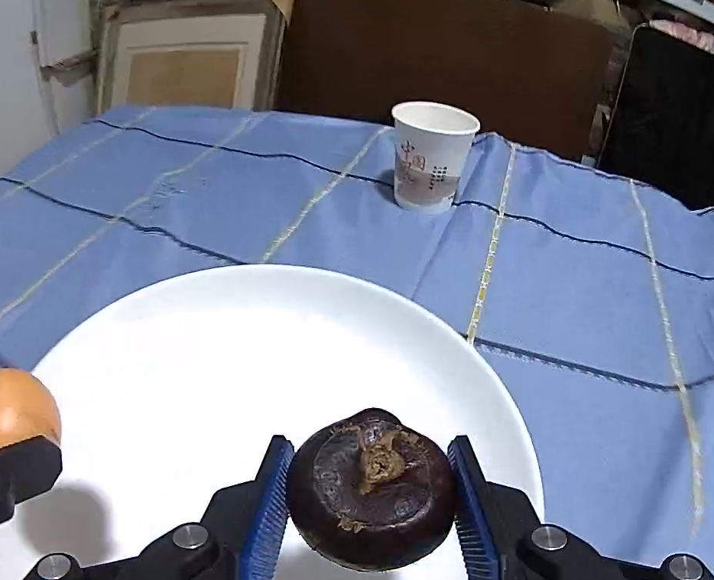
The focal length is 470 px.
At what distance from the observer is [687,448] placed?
8.46 inches

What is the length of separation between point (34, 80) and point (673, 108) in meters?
1.758

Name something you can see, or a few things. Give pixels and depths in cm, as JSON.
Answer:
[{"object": "dark purple-brown fruit", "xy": [374, 490], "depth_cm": 9.8}, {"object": "orange fruit", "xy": [3, 413], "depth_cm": 10.2}]

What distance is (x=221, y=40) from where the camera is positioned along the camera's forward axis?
1.144 meters

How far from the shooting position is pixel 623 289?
34.9cm

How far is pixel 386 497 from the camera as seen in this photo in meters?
0.097

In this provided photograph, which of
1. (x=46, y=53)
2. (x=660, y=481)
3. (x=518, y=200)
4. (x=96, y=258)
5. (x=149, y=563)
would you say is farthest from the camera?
(x=46, y=53)

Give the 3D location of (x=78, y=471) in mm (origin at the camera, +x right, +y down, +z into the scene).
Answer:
(-142, 88, 195)

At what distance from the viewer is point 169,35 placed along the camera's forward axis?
3.836 feet

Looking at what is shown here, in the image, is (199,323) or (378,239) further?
(378,239)

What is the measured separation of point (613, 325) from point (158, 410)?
313 mm

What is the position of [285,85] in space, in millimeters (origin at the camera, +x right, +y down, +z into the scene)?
(-199, -568, 1212)

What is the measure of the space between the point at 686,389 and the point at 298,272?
27.2 cm

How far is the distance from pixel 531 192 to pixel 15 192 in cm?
54.6

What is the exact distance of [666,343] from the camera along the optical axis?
11.98 inches

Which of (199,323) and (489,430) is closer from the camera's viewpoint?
(489,430)

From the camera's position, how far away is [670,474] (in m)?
0.205

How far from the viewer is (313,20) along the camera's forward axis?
3.645 feet
